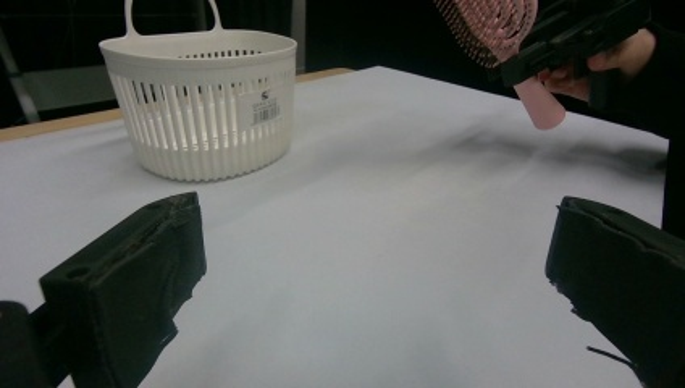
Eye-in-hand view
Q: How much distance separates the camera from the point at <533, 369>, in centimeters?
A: 17.2 cm.
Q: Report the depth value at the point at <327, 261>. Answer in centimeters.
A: 22.6 cm.
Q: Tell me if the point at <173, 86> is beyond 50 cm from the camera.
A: No.
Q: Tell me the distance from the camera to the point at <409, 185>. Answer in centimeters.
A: 32.0 cm.
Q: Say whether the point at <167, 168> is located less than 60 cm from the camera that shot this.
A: Yes.
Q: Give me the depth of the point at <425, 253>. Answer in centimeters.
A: 24.1 cm.
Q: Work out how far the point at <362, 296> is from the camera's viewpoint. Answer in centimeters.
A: 20.3 cm.
